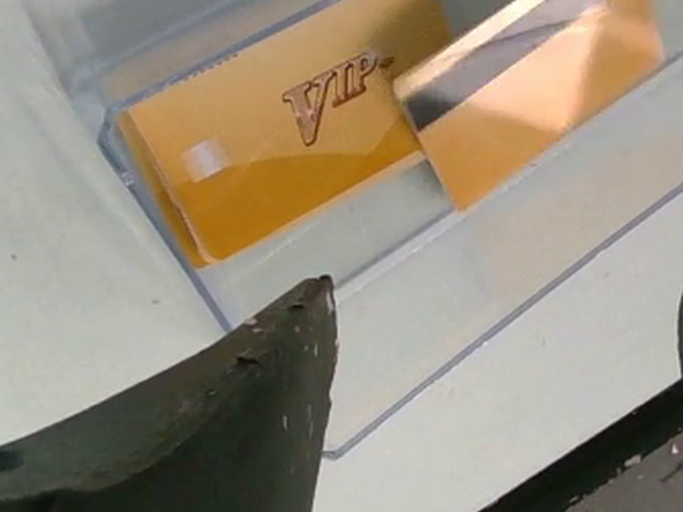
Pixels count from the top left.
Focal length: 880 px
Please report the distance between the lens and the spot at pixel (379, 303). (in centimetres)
27.6 cm
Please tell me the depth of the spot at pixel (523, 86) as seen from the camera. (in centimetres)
26.3 cm
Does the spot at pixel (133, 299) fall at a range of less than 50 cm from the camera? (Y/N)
Y
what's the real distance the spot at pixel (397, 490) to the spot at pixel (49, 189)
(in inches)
5.8 in
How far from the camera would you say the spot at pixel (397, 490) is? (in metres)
0.299 m
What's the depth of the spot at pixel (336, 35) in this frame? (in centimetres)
23.2 cm
